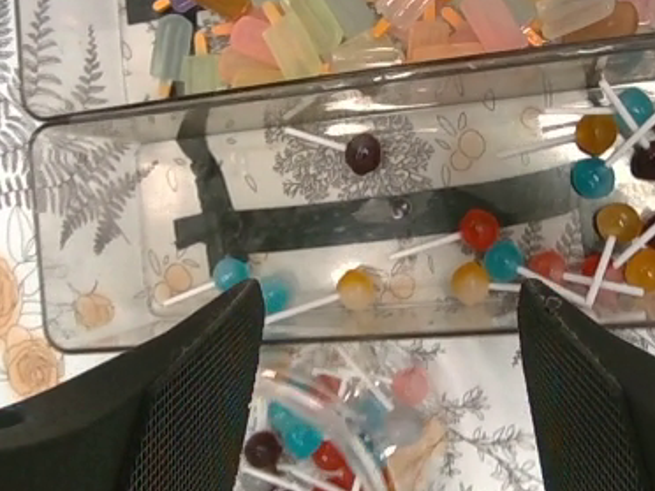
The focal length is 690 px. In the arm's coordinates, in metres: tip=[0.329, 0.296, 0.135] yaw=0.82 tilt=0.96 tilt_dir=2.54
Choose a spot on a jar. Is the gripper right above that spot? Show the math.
Jar: at (345, 440)
Going straight down, the gripper lands at: (455, 278)
Error right in the picture ≈ -0.017 m
Error up in the picture ≈ -0.039 m
Picture right, in the arm's axes = (cos(yaw), sin(yaw)) = (cos(0.82), sin(0.82)) = (0.682, 0.731)
Picture up, in the arm's axes = (-sin(yaw), cos(yaw)) = (-0.731, 0.682)
Move = error right × picture right + error up × picture up = -0.017 × (0.682, 0.731) + (-0.039) × (-0.731, 0.682) = (0.017, -0.039) m
New position = tip + move = (0.329, 0.296) + (0.017, -0.039) = (0.346, 0.257) m
Distance to move = √(0.017² + (-0.039)²) = 0.043 m
Lined up (within 0.02 m)? 0.043 ≥ 0.02, so no
